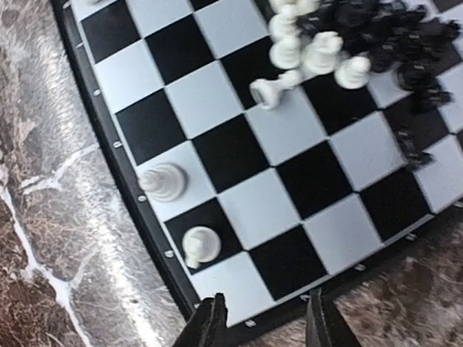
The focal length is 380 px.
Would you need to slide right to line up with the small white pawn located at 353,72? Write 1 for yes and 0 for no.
1

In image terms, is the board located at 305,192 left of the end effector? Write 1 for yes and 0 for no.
0

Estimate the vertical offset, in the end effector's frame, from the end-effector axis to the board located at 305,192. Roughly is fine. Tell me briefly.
The gripper should go 25 mm down.

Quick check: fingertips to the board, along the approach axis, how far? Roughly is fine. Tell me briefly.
About 91 mm along the axis.

